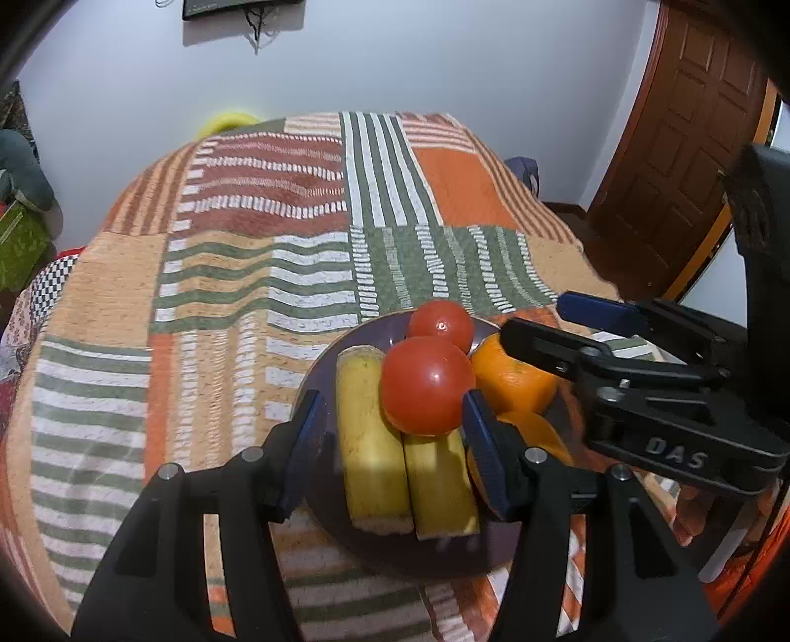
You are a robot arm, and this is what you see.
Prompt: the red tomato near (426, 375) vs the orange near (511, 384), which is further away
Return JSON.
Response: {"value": "orange"}

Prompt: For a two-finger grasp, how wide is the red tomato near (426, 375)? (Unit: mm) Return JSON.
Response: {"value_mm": 44}

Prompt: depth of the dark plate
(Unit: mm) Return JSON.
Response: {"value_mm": 135}

